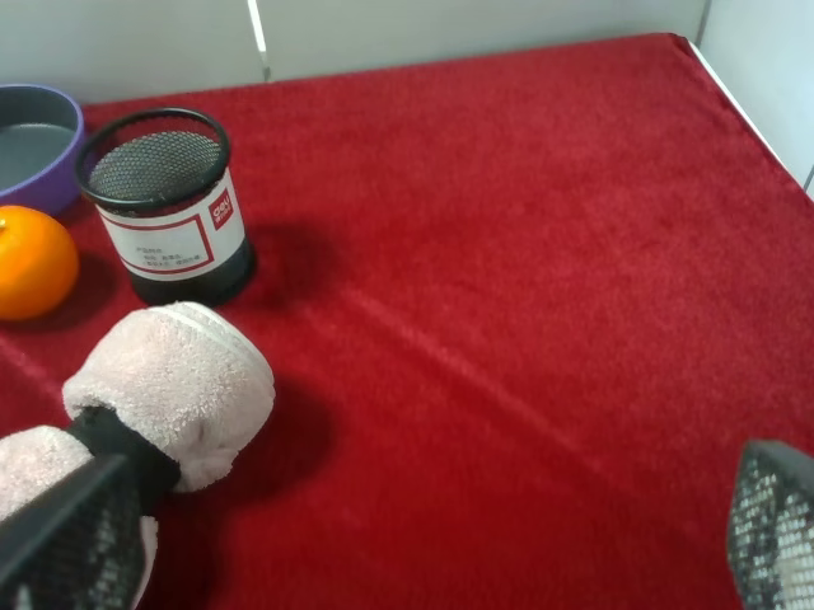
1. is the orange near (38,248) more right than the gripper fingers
nope
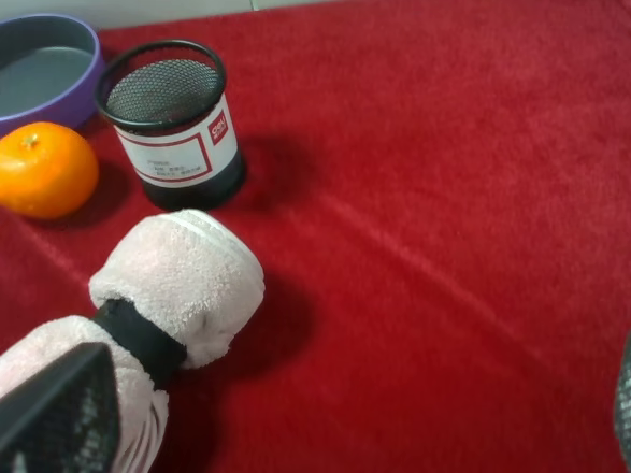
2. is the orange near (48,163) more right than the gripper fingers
nope
